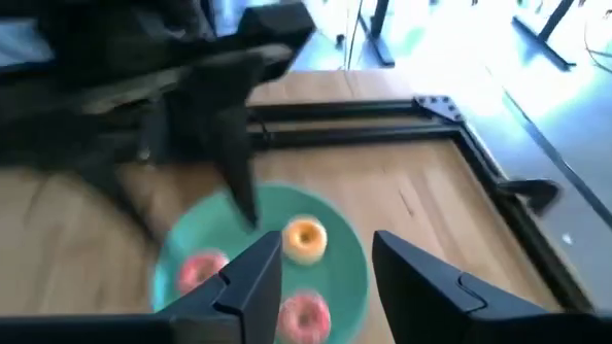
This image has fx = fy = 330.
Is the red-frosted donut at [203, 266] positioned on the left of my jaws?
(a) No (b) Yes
(b)
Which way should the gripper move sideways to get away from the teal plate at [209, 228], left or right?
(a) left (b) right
(b)
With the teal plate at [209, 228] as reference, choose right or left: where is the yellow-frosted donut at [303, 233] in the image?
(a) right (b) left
(a)
